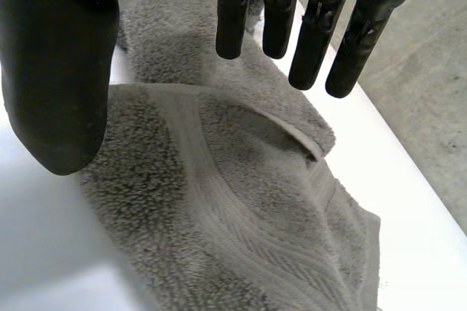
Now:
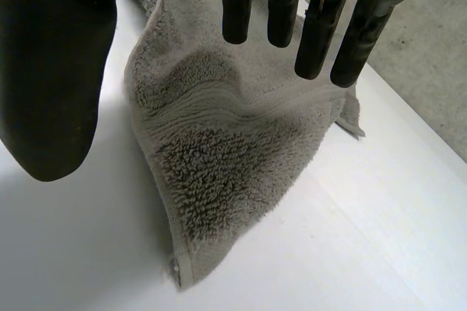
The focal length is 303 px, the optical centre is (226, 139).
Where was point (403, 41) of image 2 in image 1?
[454, 145]
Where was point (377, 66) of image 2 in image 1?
[422, 163]
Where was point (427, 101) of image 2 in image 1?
out of view
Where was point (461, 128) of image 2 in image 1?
out of view
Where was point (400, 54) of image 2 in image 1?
[448, 157]
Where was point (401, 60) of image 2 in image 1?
[449, 164]
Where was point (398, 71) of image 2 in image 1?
[444, 174]
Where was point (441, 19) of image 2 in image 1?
out of view
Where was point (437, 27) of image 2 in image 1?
out of view
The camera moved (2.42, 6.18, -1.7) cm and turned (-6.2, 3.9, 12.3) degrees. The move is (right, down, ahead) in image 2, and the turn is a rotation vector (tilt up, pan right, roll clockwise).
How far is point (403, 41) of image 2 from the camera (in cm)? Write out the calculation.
Match in image 1: (454, 145)
Lens distortion: small
With the camera's turn undone = (454, 145) rotated by (6.2, -3.9, -12.3) degrees = (419, 68)
Shift in y = 68 - 41 = 27 px
Pixels from centre = 68 - 139 = -71 px
Depth = (focal length * move down - pixels from centre * move ahead) / shift = (303 * 6.18 - (-71) * (-1.7)) / 27 = (1872.54 - 120.7) / 27 = 1751.84 / 27 = 64.9 cm
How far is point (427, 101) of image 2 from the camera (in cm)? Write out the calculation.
Match in image 1: out of view, so can't triangulate
Estimated depth ≈ 64.1 cm
